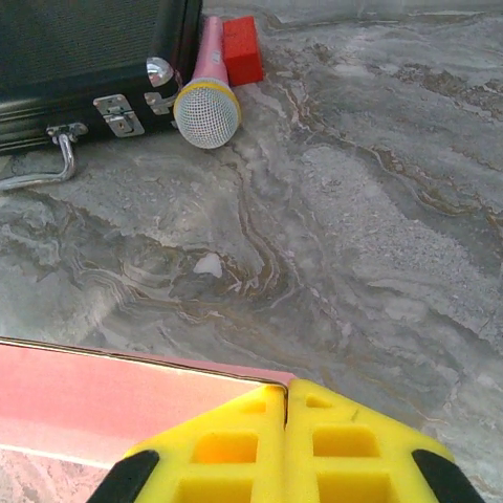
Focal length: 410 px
Question: As seen from the wrist camera, should the black case at <42, 72> be pushed left or right so that it lines up with the gripper?
Answer: right

Question: Straight-line distance from the fingertips of the gripper to the small red block at <242, 57>: greater than 0.6 metres? (yes/no)
Answer: No

Question: Hey, how would you shift the small red block at <242, 57> so it ends up where the microphone at <208, 110> is? Use the camera's left/right, up/down and forward/back. Answer in meters. Use signs: + is right and up and forward.
Answer: [-0.021, -0.065, -0.051]

Question: Would a 0.13 metres advance along the gripper axis move the fingertips beyond the level of the black case at <42, 72>? (yes/no)
Answer: No

Question: For the gripper to reach the black case at <42, 72>, is the correct image-space direction down or up?
Answer: up

